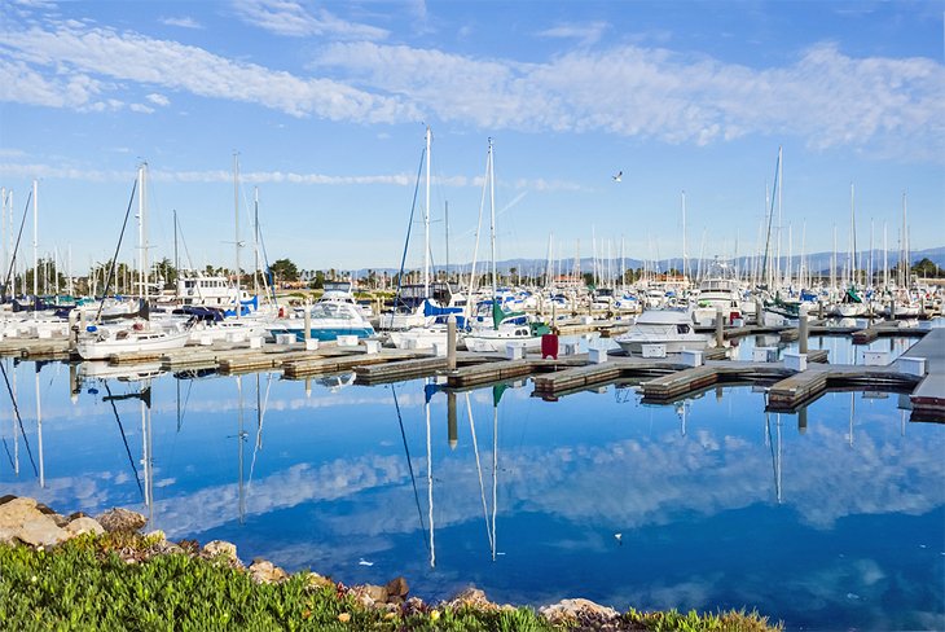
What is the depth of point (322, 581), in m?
8.36
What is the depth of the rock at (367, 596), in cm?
852.3
